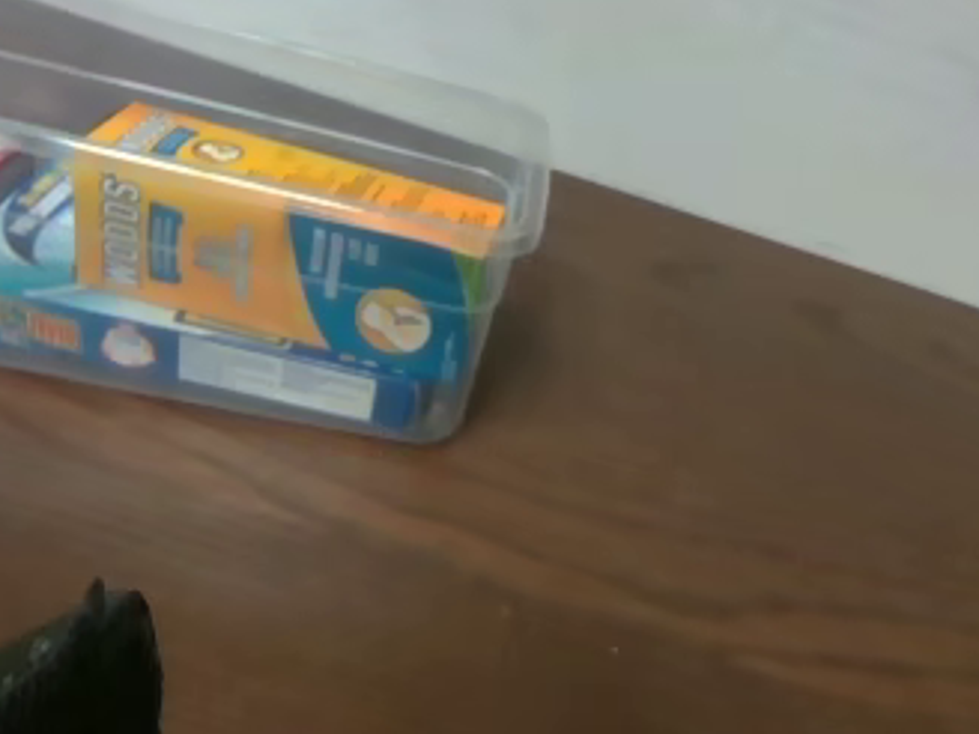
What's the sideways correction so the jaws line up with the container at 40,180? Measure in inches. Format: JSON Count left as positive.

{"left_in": 7.4}

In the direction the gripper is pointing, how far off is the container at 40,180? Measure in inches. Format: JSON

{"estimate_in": 8.7}

